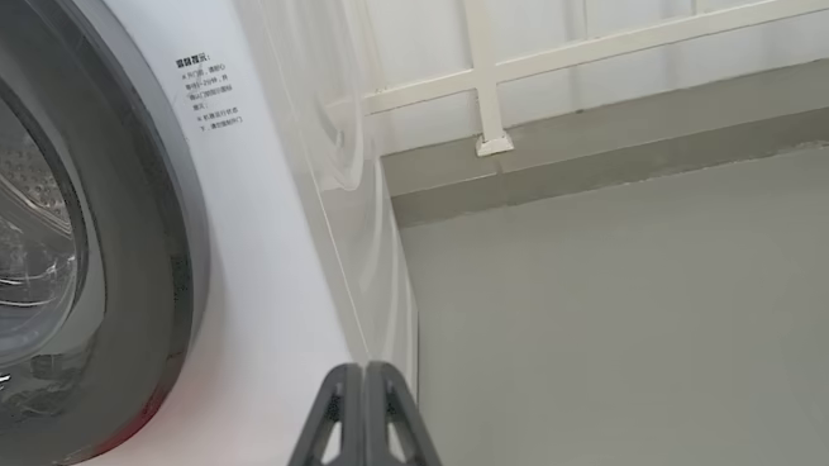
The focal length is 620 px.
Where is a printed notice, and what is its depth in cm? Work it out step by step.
Pixel: (206, 82)
Opposite edges: (196, 53), (222, 129)
Span in the image = √((222 − 196)² + (129 − 53)²) = 80 px
Physical span ≈ 4.9 cm
Distance = focal length × physical span ÷ span in the image = 620 × 4.9 ÷ 80 = 38.0 cm
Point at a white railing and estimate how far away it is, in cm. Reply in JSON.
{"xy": [605, 48], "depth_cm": 116.2}
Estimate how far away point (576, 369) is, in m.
0.78
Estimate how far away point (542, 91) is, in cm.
132.1
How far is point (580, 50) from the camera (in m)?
1.17
